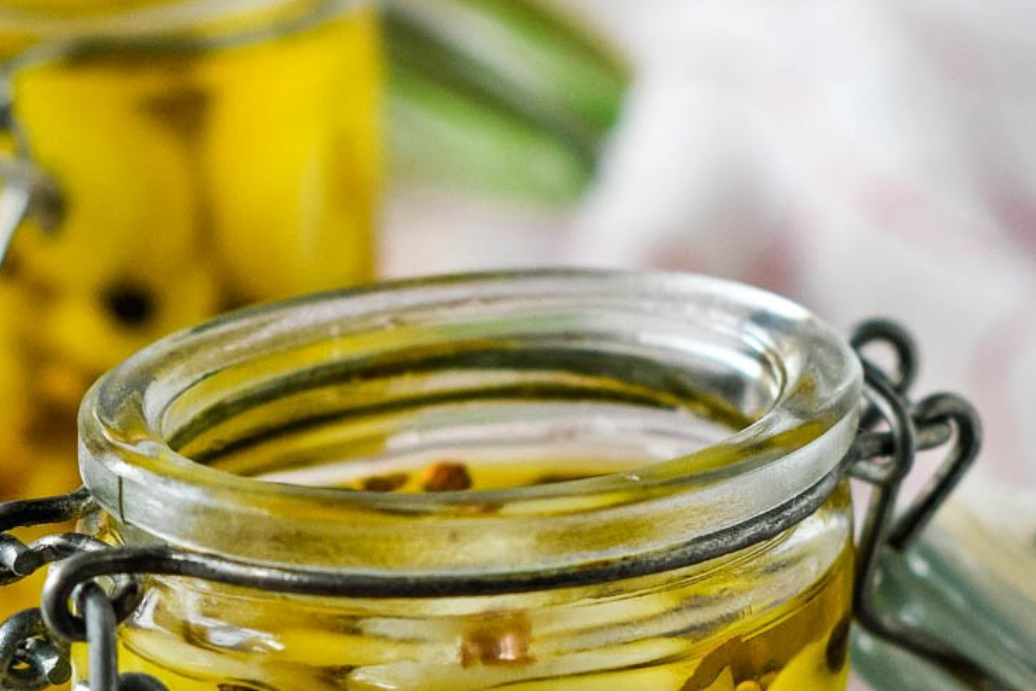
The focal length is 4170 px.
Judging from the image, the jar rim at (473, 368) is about 6 cm long.
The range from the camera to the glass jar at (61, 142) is 41 cm.
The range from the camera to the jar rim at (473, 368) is 33 cm.
